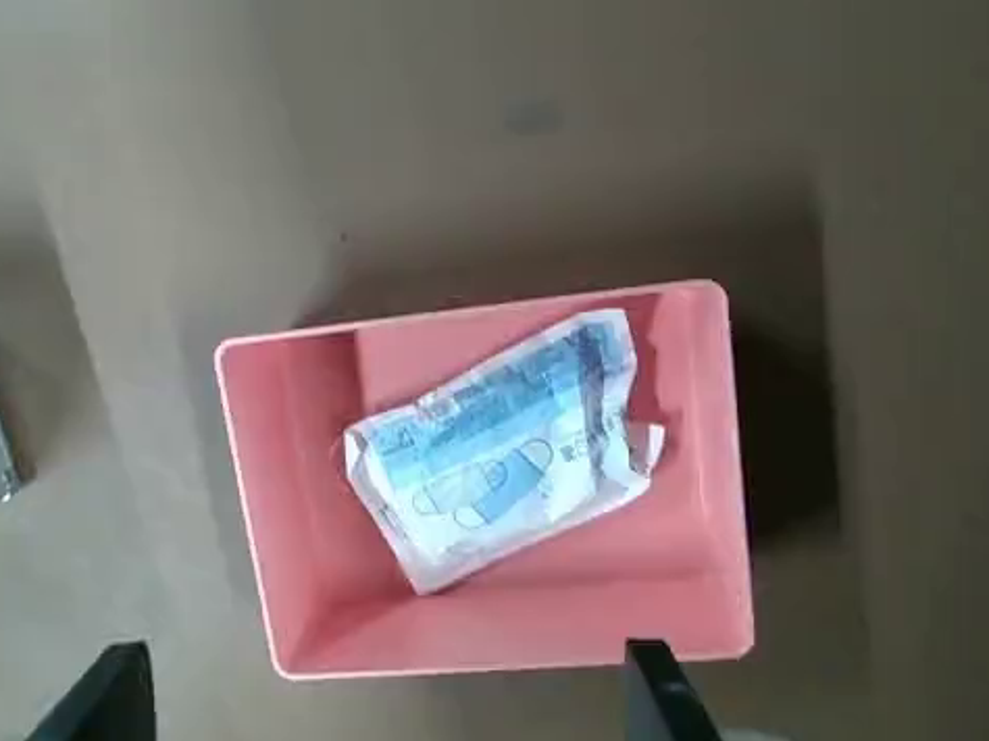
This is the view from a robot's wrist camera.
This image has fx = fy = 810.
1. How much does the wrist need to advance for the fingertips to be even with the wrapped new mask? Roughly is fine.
Close to 42 cm.
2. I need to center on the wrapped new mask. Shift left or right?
For the wrapped new mask, it's right.
